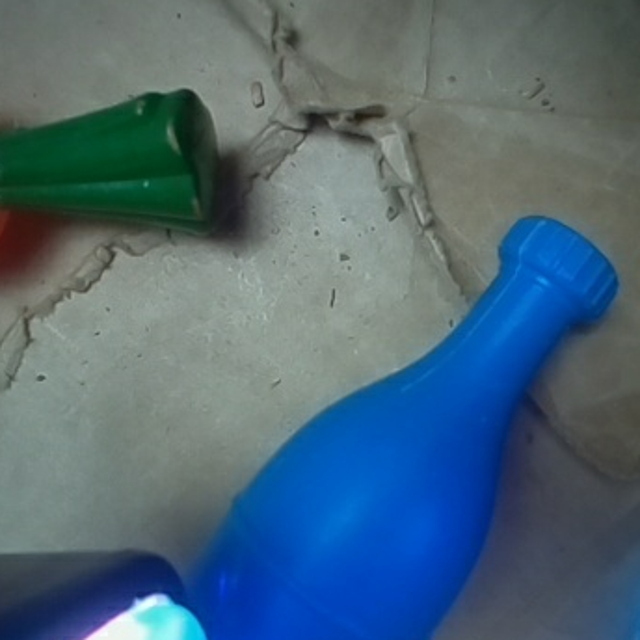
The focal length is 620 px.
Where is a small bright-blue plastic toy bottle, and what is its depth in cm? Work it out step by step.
Position in the image: (337, 562)
Edge pixels: (287, 442), (463, 583)
Apparent span = √((463 − 287)² + (583 − 442)²) = 226 px
Physical span ≈ 3.0 cm
Depth = focal length × physical span ÷ apparent span = 620 × 3.0 ÷ 226 = 8.2 cm
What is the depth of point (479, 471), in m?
0.082
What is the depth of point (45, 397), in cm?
10.0
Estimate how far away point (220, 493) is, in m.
0.103
